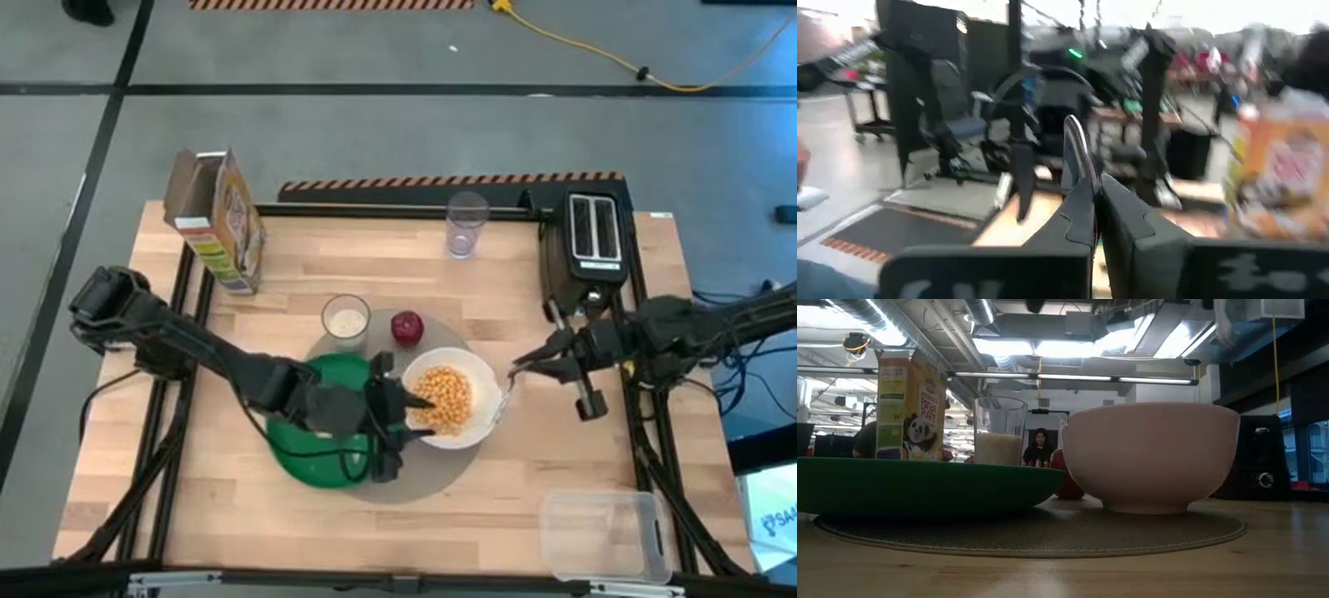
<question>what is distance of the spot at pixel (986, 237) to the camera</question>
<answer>around 0.6m</answer>
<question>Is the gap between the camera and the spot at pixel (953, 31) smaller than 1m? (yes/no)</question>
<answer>no</answer>
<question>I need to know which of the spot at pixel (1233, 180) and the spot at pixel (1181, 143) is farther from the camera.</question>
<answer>the spot at pixel (1181, 143)</answer>
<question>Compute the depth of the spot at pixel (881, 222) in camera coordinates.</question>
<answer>around 2.2m</answer>
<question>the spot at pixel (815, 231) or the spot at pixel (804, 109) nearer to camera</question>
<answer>the spot at pixel (815, 231)</answer>
